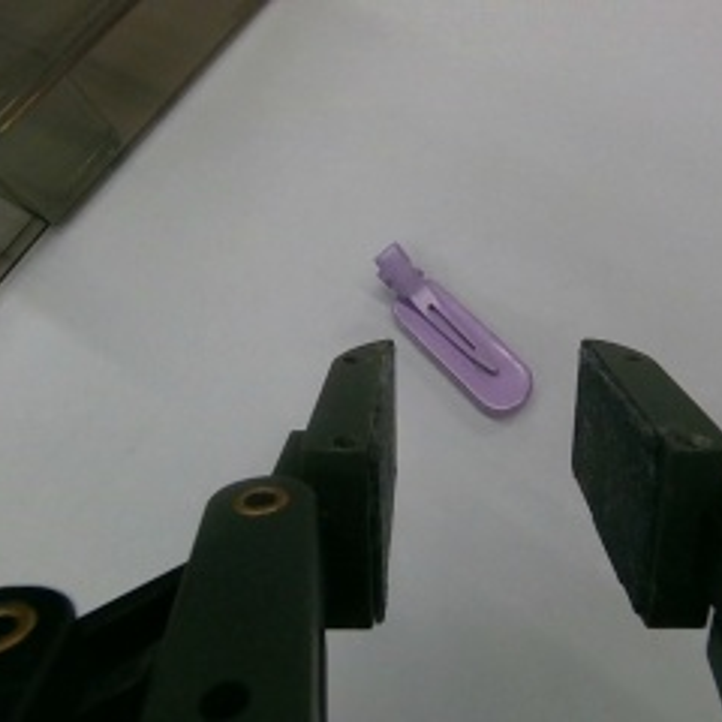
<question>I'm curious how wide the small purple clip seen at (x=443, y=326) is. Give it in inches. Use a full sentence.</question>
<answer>The breadth of the small purple clip seen at (x=443, y=326) is about 0.6 inches.</answer>
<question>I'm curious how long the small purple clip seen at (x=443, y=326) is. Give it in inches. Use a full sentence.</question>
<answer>Measured along its longest side, the small purple clip seen at (x=443, y=326) is about 2.2 inches.</answer>
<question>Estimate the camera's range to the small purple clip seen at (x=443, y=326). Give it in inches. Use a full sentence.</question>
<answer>From the lens, the small purple clip seen at (x=443, y=326) is about 6.7 inches away.</answer>
